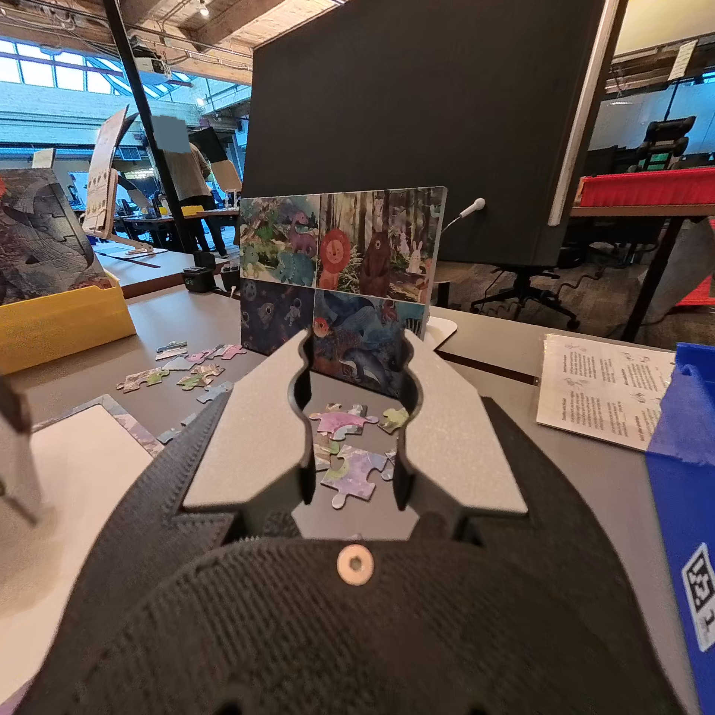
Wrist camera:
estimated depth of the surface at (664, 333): 1.803 meters
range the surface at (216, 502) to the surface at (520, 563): 0.060 meters
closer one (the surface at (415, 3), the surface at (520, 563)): the surface at (520, 563)
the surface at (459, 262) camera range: 0.314 meters
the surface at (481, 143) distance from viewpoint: 0.291 meters
